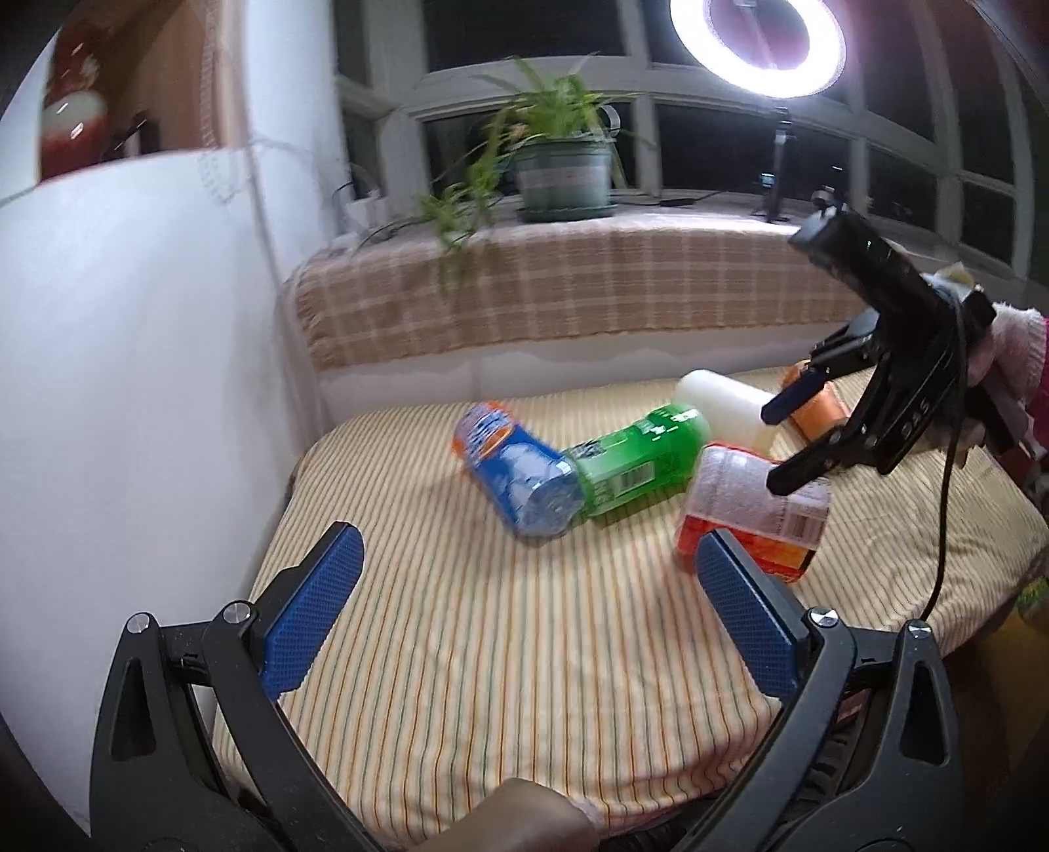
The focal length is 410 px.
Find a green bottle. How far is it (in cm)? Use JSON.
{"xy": [653, 453], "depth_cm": 30.2}
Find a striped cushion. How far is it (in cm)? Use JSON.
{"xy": [573, 664], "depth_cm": 21.7}
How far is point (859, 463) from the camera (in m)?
0.140
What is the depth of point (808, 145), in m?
0.910
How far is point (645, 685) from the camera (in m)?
0.195
